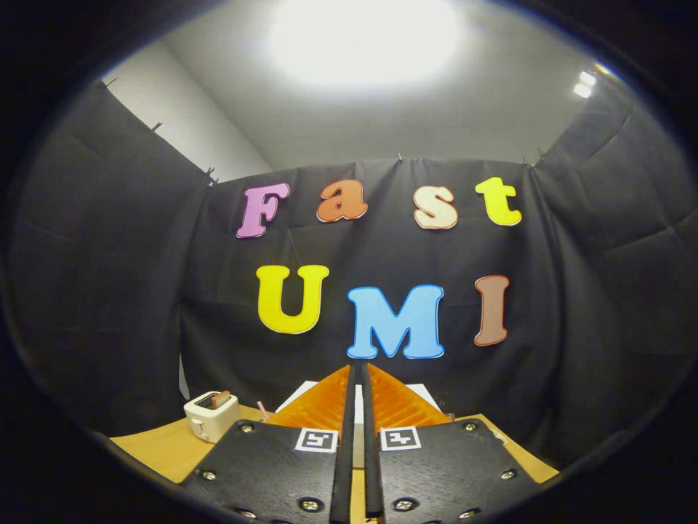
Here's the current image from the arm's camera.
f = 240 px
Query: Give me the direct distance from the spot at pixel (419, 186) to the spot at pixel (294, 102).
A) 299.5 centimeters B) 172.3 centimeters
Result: B
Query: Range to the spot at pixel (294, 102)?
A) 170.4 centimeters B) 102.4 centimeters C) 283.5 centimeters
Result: A
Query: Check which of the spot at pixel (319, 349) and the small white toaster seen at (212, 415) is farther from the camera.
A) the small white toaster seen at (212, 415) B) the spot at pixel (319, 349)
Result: B
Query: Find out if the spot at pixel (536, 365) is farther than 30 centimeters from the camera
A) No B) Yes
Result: B
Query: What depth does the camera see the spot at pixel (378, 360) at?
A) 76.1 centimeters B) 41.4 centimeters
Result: A
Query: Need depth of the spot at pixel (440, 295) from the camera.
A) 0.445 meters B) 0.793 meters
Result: B
